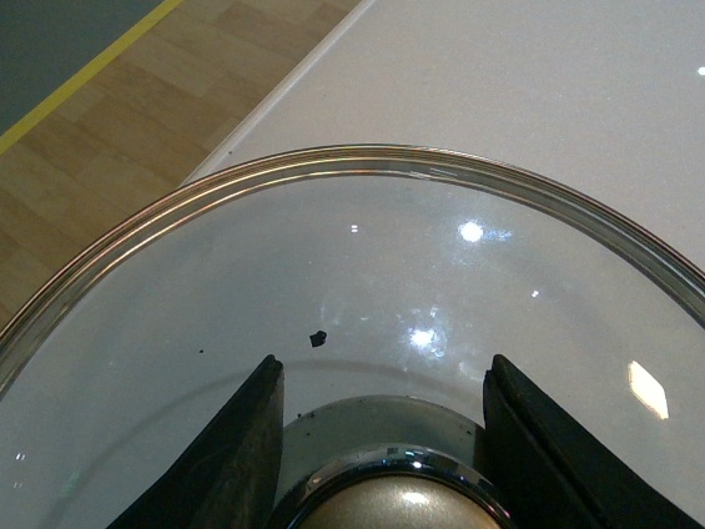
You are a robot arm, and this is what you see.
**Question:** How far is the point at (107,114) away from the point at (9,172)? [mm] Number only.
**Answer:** 281

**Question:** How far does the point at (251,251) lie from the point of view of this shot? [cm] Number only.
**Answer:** 18.6

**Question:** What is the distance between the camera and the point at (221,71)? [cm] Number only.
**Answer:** 136.2

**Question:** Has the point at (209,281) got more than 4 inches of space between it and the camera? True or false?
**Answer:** true

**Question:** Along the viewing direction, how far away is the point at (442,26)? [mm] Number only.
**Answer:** 312

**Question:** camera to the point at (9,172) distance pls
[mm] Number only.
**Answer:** 1201

